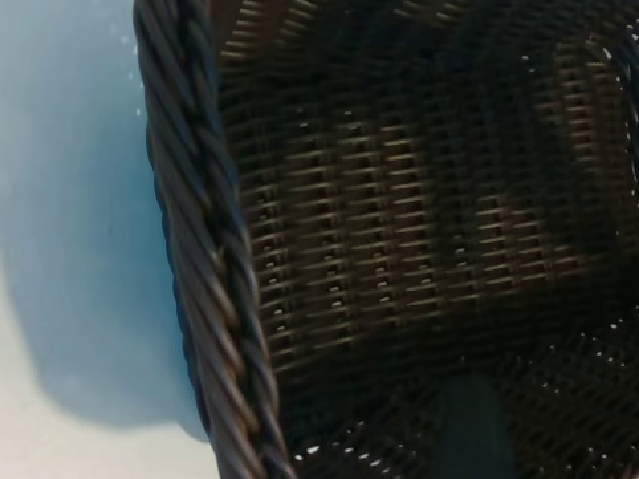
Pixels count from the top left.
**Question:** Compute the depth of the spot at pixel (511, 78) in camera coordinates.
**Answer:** around 219 mm

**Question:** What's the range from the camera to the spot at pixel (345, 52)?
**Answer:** around 190 mm

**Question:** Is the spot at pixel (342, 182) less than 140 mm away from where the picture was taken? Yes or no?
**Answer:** no

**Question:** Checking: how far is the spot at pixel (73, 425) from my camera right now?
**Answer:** around 175 mm

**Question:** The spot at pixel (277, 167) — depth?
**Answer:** around 187 mm

